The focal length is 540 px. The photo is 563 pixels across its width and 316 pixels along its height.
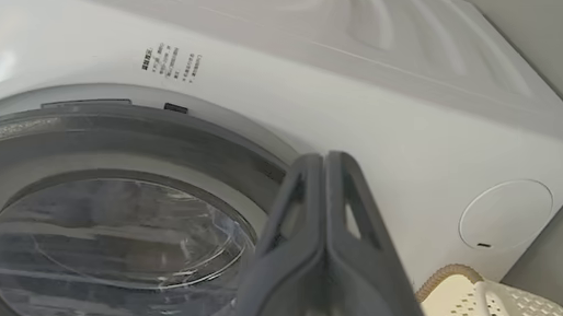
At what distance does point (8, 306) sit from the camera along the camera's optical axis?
61.9 centimetres

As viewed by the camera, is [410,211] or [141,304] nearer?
[410,211]

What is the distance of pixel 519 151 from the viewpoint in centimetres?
51.5

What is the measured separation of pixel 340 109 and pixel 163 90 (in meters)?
0.148

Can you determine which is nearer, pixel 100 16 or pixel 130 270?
pixel 100 16

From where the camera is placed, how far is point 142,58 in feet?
1.385

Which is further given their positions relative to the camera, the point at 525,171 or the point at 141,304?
the point at 141,304

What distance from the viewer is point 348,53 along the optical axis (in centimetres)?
46.8

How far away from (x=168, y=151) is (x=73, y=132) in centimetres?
7.2

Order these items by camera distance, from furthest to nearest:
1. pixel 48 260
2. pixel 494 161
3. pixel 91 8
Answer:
pixel 48 260 > pixel 494 161 > pixel 91 8

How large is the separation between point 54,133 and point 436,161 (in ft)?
1.100

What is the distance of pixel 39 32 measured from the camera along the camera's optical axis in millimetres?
400

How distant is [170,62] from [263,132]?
99 millimetres

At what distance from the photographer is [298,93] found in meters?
0.451

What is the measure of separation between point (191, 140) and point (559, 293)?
0.435 m

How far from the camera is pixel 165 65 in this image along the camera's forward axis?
427 millimetres

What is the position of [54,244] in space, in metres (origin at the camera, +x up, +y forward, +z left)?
(-0.087, 0.578, 0.232)

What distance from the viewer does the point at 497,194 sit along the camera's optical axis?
0.555 metres

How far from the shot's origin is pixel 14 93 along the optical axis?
0.434 meters

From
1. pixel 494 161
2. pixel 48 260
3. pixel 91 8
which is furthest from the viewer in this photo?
pixel 48 260

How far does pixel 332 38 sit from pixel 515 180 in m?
0.239

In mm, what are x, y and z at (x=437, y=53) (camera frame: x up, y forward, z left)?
(105, 531, -157)

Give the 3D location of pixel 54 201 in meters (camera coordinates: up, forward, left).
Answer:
(-0.040, 0.522, 0.211)
